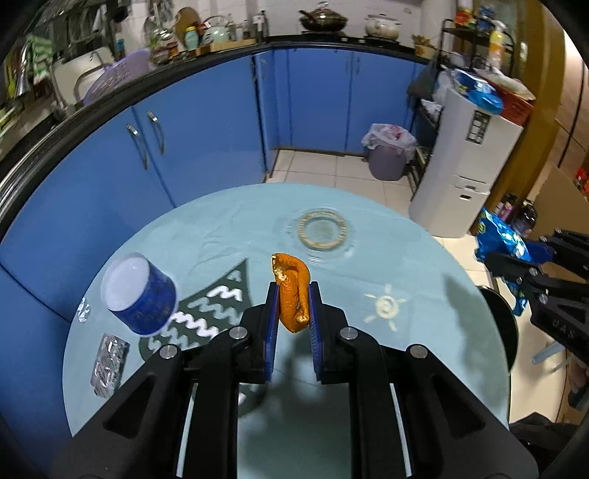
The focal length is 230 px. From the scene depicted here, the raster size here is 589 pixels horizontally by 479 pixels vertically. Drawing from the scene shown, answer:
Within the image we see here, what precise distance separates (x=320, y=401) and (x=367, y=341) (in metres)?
0.131

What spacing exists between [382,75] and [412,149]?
47.9cm

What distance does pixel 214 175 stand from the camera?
706 mm

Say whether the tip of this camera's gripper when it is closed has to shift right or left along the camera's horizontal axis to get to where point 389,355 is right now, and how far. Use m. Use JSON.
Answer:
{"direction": "right", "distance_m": 0.034}

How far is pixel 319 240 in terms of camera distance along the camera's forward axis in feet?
0.860

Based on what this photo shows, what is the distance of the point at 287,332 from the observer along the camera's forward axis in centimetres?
19.7

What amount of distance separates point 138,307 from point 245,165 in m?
0.894

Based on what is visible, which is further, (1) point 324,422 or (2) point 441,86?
(2) point 441,86

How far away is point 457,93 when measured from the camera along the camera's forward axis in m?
0.553

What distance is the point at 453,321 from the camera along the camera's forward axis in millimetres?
185

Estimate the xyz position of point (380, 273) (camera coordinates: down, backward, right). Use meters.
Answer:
(0.040, -0.231, 0.093)

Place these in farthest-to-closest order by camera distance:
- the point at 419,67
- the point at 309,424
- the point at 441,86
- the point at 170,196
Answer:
the point at 419,67 → the point at 441,86 → the point at 170,196 → the point at 309,424

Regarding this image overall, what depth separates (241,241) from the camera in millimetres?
270

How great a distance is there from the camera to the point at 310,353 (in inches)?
7.19

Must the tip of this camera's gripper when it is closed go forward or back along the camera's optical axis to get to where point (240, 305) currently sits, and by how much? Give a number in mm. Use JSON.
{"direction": "forward", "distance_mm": 86}

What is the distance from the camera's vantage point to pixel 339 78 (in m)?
1.068

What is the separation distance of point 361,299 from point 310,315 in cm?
13.7

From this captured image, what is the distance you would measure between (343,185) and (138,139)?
111.7 cm

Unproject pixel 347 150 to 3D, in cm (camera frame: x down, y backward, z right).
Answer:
(-59.0, -145.1, 36.8)

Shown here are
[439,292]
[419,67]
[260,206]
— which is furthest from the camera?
[419,67]

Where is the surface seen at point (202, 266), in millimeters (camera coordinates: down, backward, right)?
(35, -248, -106)

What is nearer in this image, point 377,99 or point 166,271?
point 166,271

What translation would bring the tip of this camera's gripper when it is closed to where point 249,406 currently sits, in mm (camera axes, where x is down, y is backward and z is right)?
(111, -21, -38)

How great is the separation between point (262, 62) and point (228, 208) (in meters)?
0.923

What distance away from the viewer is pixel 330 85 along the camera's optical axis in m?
1.119

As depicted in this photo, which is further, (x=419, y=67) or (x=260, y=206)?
(x=419, y=67)

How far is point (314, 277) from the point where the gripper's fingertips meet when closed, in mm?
106
